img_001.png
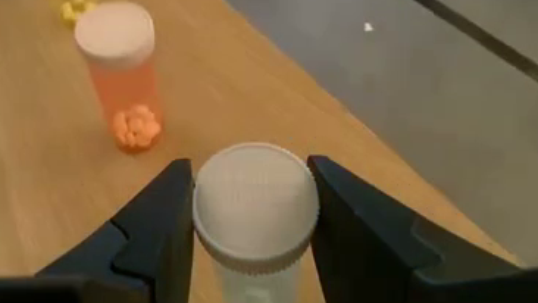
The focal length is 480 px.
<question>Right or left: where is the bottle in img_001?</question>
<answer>left</answer>
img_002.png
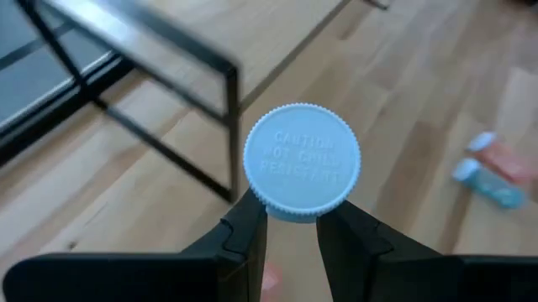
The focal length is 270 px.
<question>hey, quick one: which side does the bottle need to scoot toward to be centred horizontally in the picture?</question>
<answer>left</answer>
